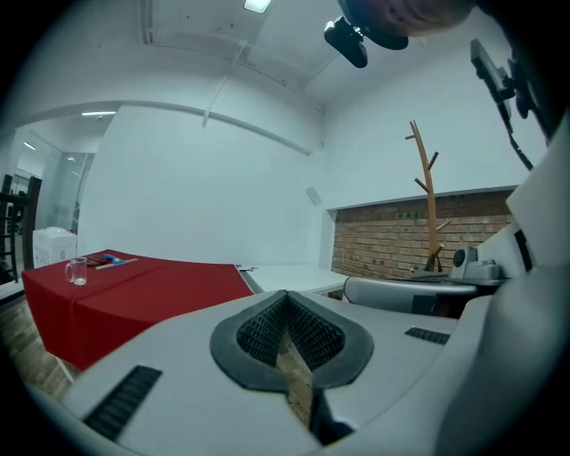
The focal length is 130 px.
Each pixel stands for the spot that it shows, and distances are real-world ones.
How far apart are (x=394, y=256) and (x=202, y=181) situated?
5.773ft

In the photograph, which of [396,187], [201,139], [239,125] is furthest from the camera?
[239,125]

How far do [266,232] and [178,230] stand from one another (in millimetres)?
804

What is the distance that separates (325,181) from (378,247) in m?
0.970

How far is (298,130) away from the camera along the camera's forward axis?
58.60 inches

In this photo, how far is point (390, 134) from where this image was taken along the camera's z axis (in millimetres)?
884

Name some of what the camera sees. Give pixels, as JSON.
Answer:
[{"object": "coat rack", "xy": [427, 201]}]

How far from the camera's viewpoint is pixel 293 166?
1.475 meters

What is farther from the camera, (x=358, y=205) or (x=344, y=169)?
(x=344, y=169)

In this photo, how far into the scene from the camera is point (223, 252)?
113.8cm

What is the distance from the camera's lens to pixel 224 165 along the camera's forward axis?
1124 millimetres

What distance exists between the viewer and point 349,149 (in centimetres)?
129.3

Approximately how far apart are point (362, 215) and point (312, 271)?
0.762 metres

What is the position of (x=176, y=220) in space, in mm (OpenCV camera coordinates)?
(-909, -44, 944)

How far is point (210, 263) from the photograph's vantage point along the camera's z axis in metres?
1.089

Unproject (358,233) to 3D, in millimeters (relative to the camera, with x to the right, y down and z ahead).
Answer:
(740, 83, 1276)

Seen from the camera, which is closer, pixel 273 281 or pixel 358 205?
pixel 273 281

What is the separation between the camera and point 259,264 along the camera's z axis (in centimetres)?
130.2
